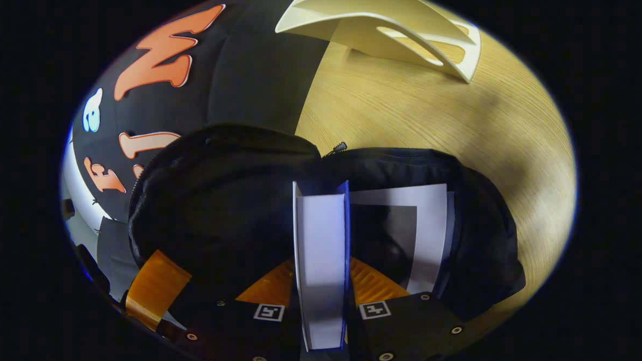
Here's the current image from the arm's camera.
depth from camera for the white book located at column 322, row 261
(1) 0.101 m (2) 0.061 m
(1)

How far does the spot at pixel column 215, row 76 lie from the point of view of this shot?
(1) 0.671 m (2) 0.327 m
(2)

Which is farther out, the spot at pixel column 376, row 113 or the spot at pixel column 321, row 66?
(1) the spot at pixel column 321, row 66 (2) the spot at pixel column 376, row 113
(1)

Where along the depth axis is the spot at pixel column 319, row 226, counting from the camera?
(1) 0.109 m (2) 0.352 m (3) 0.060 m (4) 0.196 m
(1)

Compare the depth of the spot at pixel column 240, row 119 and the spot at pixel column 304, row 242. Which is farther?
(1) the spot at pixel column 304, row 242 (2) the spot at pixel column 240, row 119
(2)

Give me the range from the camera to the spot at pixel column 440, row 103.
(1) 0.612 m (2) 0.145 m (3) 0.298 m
(2)

